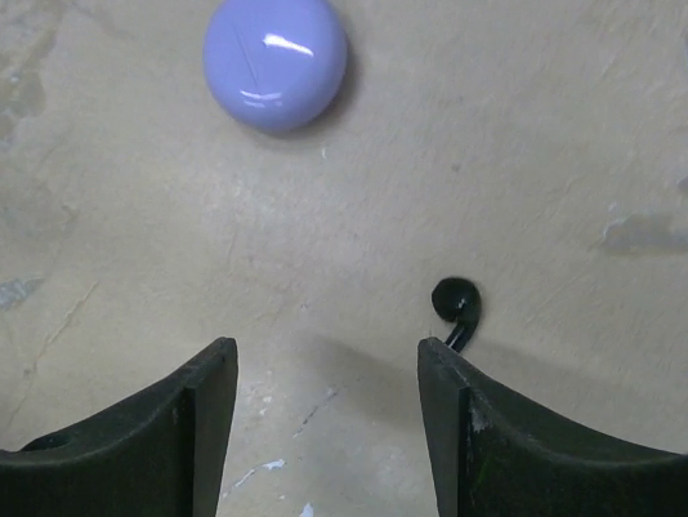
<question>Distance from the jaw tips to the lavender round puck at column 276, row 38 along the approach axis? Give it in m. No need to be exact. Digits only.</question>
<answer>0.08</answer>
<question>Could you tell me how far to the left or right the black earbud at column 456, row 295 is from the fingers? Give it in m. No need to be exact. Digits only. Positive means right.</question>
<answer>+0.04</answer>
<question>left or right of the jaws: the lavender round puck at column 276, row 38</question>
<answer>left</answer>
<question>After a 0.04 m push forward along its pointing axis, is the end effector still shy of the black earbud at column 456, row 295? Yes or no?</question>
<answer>no</answer>
